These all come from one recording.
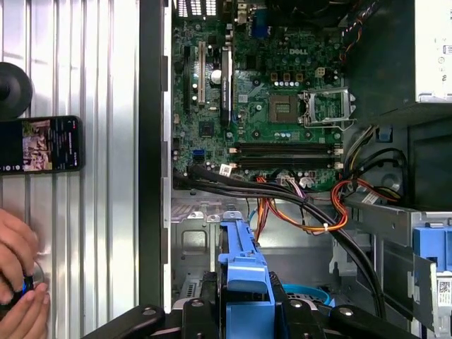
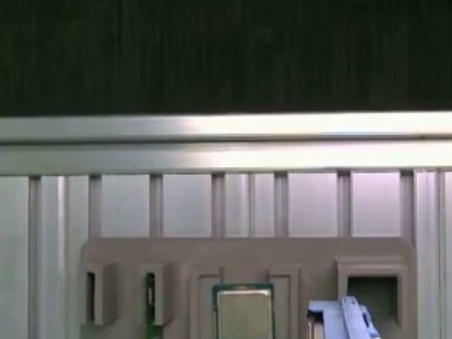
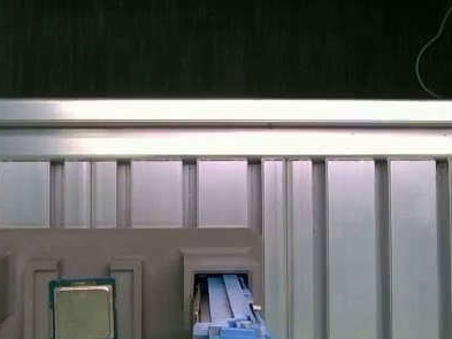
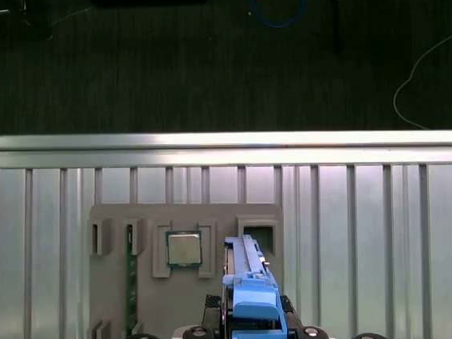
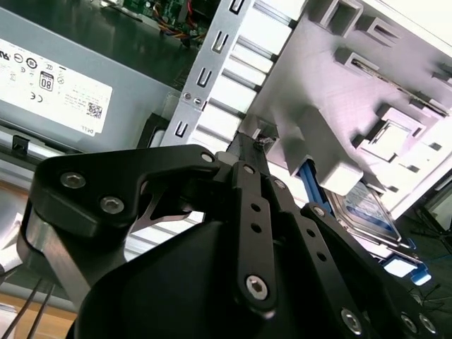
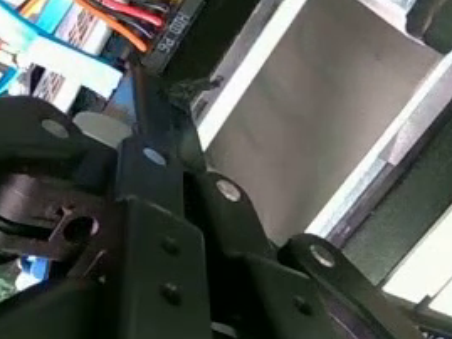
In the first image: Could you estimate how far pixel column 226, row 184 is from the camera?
32.9 cm
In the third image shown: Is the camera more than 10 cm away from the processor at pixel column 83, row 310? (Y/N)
Y
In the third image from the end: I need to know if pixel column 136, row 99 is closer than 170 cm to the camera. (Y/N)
Y
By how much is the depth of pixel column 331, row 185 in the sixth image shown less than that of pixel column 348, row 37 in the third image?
89.8 cm
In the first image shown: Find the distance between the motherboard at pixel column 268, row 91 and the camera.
40.1 cm
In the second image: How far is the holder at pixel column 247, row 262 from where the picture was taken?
35.5 cm
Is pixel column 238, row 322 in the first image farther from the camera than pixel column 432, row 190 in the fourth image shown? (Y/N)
N
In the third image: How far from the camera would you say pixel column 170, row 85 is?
108.9 cm
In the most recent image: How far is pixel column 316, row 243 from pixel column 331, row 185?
10.5 cm
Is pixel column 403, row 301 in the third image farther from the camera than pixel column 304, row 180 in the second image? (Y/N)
N
